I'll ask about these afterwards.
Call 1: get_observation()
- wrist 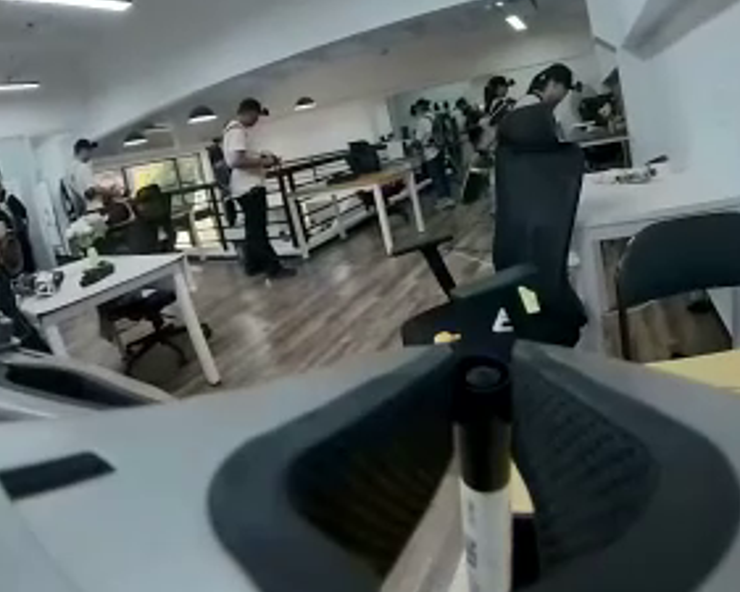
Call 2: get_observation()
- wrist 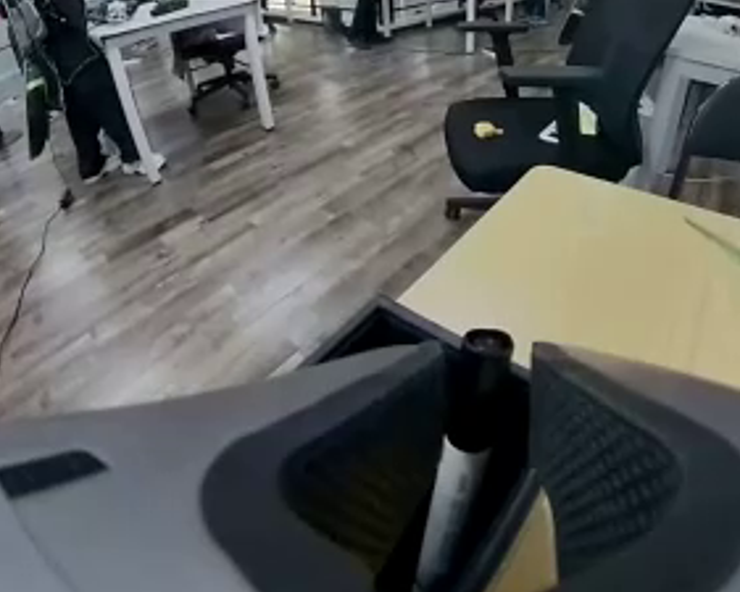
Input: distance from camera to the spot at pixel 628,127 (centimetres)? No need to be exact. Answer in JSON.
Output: {"result_cm": 84}
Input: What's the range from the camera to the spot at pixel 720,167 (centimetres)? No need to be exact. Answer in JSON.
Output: {"result_cm": 146}
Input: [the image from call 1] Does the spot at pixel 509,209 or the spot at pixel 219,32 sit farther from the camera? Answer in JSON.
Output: {"result": "spot at pixel 219,32"}
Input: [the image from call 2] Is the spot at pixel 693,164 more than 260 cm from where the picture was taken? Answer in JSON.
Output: {"result": false}
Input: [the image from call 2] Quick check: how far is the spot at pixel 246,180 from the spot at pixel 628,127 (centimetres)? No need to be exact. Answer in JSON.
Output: {"result_cm": 177}
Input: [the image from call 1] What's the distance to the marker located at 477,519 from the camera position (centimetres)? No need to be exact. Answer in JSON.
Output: {"result_cm": 14}
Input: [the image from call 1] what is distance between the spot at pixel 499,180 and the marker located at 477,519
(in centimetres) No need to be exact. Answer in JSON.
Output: {"result_cm": 149}
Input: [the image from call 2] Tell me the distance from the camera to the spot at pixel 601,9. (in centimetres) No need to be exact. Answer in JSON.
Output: {"result_cm": 84}
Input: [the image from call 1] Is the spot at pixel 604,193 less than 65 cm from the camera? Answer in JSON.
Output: {"result": false}
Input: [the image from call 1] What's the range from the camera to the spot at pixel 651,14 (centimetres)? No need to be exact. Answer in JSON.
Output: {"result_cm": 116}
